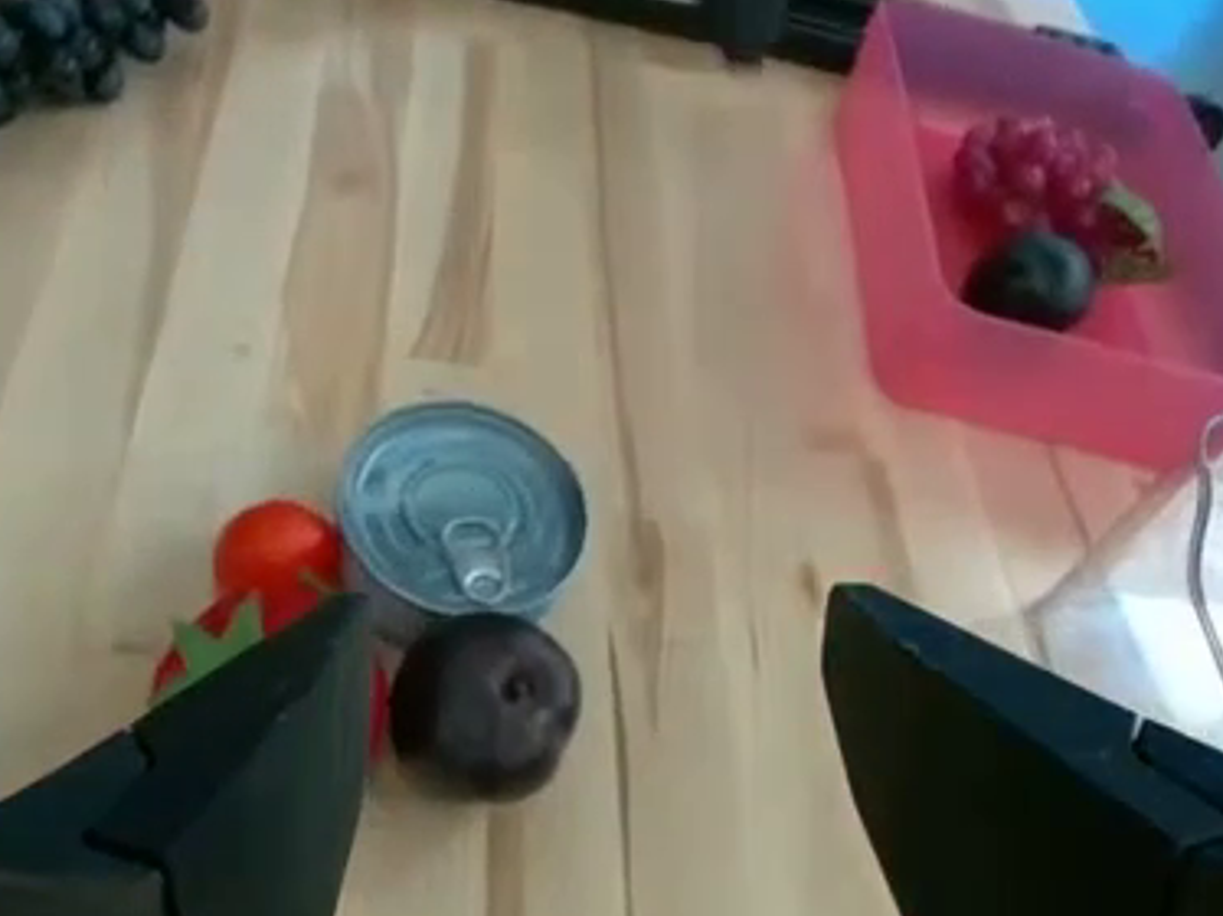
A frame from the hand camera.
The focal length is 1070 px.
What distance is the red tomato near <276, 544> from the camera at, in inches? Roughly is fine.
~13 inches
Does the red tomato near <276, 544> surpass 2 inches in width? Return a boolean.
false
